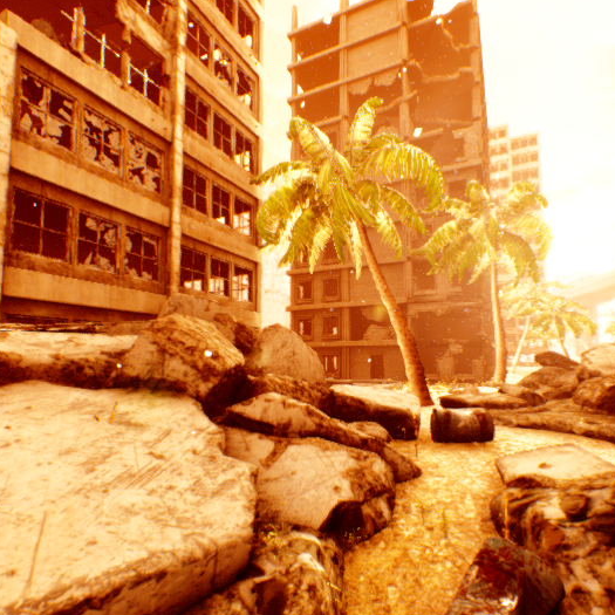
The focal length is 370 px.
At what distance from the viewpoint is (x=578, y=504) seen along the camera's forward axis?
2.80 m

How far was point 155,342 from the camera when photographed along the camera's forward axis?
5228 millimetres

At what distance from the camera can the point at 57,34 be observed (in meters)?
17.3

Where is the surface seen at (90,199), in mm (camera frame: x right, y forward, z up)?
(-5976, 11056, 2951)

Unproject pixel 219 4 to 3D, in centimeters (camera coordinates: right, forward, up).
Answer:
(-404, 1891, 1421)

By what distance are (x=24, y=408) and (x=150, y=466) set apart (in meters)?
2.09

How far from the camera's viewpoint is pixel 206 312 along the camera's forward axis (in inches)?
310

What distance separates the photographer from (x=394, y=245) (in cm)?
1604

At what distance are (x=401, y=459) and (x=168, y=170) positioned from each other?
1267 centimetres

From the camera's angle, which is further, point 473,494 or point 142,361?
point 142,361

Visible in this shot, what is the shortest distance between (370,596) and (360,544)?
0.58m

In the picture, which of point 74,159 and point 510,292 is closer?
point 74,159

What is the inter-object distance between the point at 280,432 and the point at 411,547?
2019 mm

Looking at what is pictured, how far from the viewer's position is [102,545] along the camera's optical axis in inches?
94.1

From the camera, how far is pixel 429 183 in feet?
38.3

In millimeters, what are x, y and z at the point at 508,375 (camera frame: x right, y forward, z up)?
(23852, 42310, -8074)

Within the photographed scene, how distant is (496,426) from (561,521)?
4.22 meters

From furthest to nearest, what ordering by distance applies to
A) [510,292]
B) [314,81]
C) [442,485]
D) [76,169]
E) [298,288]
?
[510,292] → [314,81] → [298,288] → [76,169] → [442,485]

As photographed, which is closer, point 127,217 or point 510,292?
point 127,217

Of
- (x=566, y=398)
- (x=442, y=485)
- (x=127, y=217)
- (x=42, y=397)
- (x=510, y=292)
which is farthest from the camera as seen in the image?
(x=510, y=292)

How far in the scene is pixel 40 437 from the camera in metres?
3.72

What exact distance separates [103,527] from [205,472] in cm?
86

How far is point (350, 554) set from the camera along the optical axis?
3329 mm
